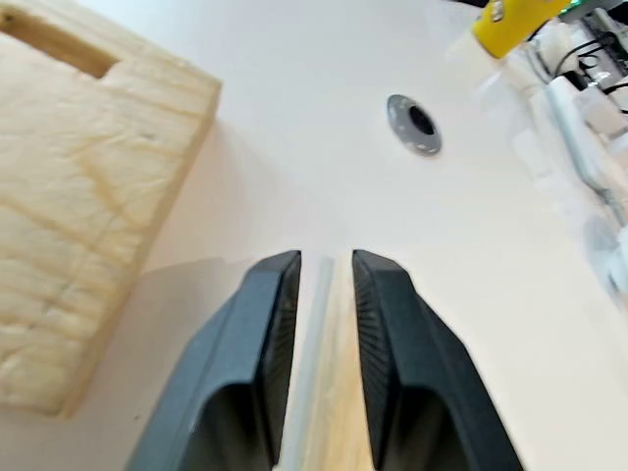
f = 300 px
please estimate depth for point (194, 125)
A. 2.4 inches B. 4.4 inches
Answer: B.
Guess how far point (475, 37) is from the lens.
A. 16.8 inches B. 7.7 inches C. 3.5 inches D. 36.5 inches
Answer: A.
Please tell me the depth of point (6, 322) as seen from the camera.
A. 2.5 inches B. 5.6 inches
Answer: A.
